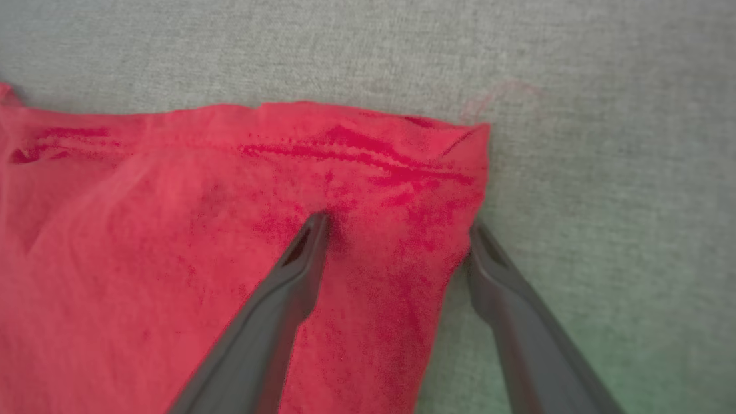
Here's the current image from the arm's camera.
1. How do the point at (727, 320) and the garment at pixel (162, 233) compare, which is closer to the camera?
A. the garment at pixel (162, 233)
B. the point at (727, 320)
B.
